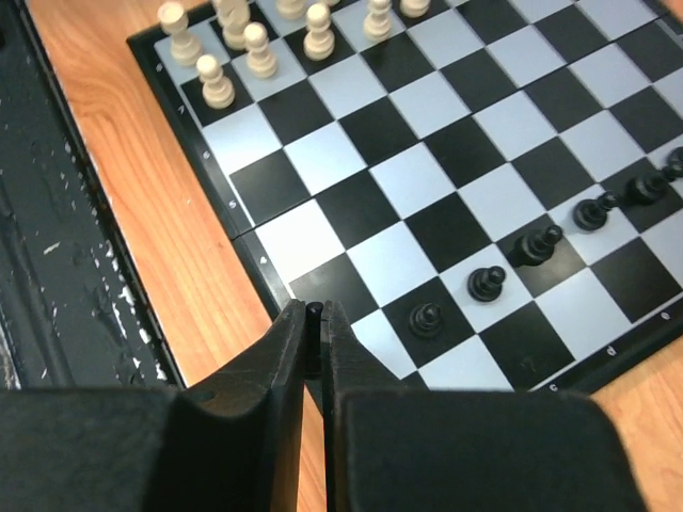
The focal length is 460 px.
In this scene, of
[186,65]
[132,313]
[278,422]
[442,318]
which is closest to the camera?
[278,422]

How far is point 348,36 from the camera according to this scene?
25.6cm

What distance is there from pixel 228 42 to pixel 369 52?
0.256 feet

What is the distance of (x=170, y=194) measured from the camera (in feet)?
0.808

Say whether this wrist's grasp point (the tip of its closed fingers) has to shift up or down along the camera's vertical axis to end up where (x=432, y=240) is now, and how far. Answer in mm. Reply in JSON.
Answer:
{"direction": "up", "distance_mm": 26}

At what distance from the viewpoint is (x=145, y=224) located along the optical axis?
241 millimetres

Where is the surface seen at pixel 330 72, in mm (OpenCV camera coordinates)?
(-6, -100, 249)

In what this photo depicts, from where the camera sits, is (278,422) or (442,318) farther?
(442,318)

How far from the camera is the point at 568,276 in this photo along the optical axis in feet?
0.704

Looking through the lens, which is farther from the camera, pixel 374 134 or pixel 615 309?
pixel 374 134

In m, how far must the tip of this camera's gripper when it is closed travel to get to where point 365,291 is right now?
0.067

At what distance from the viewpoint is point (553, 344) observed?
0.206 metres

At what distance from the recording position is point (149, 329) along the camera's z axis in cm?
22.7

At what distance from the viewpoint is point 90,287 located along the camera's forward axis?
9.11 inches

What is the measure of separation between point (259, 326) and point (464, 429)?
0.657 feet

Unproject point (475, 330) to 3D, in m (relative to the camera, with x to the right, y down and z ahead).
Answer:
(0.060, 0.033, 0.208)

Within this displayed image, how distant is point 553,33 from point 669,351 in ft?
0.585

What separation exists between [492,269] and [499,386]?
5.2cm

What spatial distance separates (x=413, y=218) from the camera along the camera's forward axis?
224mm

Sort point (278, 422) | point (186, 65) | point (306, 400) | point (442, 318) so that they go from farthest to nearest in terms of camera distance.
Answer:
point (186, 65), point (442, 318), point (306, 400), point (278, 422)

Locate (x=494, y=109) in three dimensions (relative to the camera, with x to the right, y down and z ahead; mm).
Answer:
(80, -77, 242)

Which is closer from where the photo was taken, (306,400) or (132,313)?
(306,400)

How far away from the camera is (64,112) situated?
26.2 centimetres

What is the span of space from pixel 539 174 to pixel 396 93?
0.085 meters

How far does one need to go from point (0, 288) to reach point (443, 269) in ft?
0.731

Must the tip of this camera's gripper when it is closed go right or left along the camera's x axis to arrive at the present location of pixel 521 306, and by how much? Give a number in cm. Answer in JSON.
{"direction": "right", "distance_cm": 9.0}

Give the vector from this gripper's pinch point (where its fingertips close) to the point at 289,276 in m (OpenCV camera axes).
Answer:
(-0.016, -0.009, 0.067)
